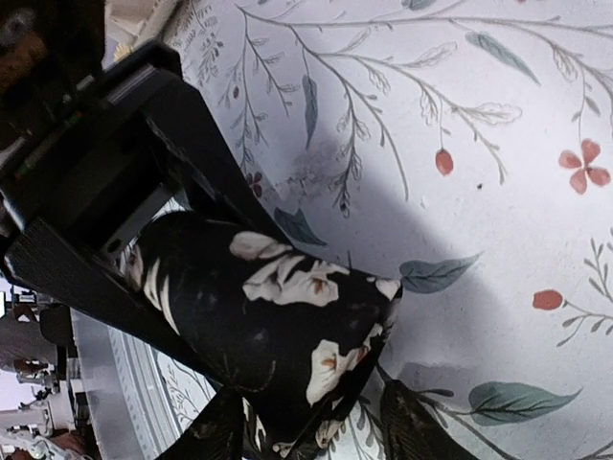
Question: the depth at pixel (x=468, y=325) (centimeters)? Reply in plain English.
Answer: It's about 8.2 cm away.

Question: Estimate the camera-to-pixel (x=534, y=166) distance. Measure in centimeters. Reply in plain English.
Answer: Somewhere near 7.2 cm.

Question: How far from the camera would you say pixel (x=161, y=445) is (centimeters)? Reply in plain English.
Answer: Depth: 22.3 cm.

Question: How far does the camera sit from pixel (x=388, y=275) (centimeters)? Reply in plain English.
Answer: Estimated at 10.1 cm.

